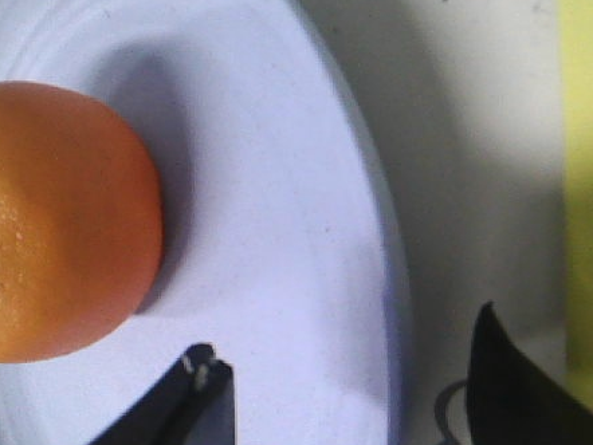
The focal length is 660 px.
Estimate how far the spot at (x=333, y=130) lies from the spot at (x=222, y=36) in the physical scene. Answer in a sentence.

Between the spot at (x=222, y=36) and the spot at (x=333, y=130), the distance is 4.4 cm.

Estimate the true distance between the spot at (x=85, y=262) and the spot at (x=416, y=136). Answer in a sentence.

The spot at (x=85, y=262) and the spot at (x=416, y=136) sit about 8.1 cm from each other.

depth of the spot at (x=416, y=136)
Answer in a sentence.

The image puts the spot at (x=416, y=136) at a depth of 13.7 cm.

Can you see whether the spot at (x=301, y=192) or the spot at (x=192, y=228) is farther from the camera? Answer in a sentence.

For the spot at (x=301, y=192) versus the spot at (x=192, y=228), the deeper object is the spot at (x=192, y=228).

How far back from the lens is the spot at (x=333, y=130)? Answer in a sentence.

Seen from the camera, the spot at (x=333, y=130) lies at a depth of 15.1 cm.

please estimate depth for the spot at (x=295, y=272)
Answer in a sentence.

The spot at (x=295, y=272) lies at roughly 16.2 cm from the camera.

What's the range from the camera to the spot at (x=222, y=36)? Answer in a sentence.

From the look of it, the spot at (x=222, y=36) is 17.1 cm from the camera.

